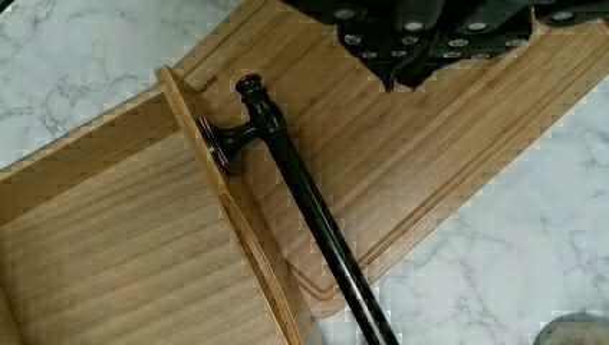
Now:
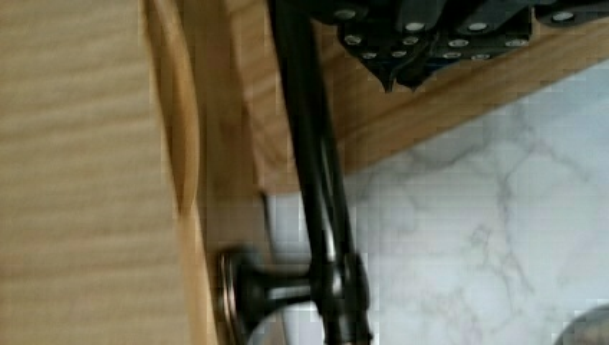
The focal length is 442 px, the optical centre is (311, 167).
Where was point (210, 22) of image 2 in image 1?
[258, 221]
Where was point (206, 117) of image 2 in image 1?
[283, 288]
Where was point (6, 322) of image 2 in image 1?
out of view
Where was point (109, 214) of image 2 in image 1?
out of view
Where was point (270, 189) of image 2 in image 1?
[320, 313]
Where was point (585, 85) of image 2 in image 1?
[491, 192]
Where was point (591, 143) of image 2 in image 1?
[506, 226]
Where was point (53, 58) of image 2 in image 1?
[137, 266]
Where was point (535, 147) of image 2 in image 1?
[475, 237]
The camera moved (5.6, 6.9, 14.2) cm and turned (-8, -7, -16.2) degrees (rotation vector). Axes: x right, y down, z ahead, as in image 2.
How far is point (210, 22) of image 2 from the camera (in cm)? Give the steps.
In image 1: (258, 221)
Lens distortion: small
With the camera's turn undone = (258, 221) rotated by (8, 7, 16.2) degrees = (308, 150)
Parallax in y = 150 - 22 = 128 px
Pixels from centre = 150 - 167 = -17 px
Depth = (focal length * move down - pixels from centre * move ahead) / parallax = (442 * 6.9 - (-17) * 14.2) / 128 = (3049.8 - (-241.4)) / 128 = 3291.2 / 128 = 25.7 cm
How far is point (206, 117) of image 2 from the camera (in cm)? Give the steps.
In image 1: (283, 288)
Lens distortion: small
With the camera's turn undone = (283, 288) rotated by (8, 7, 16.2) degrees = (313, 219)
Parallax in x = 313 - 206 = 107 px
Pixels from centre = 313 - 311 = 2 px
Depth = (focal length * move right - pixels from centre * move ahead) / parallax = (442 * 5.6 - 2 * 14.2) / 107 = (2475.2 - 28.4) / 107 = 2446.8 / 107 = 22.9 cm
